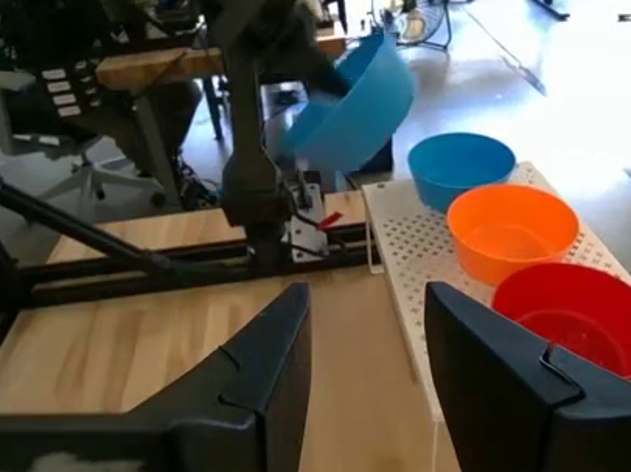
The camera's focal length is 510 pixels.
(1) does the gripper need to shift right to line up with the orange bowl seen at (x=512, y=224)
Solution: Yes.
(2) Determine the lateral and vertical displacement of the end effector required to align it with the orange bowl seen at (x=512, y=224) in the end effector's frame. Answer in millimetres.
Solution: 172 millimetres right and 127 millimetres down.
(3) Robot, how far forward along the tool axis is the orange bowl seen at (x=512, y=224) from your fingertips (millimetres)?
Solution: 385 millimetres.
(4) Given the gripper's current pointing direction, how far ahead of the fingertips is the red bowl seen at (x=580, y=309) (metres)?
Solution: 0.27 metres.
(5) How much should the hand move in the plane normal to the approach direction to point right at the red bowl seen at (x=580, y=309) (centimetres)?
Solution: 20 centimetres right and 16 centimetres down.
